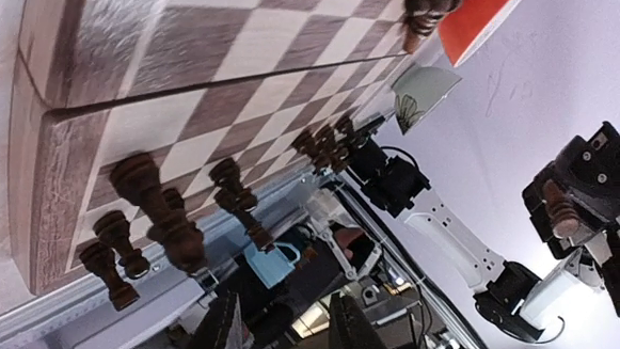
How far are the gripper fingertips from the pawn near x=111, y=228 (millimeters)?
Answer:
81 millimeters
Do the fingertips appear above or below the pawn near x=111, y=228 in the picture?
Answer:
below
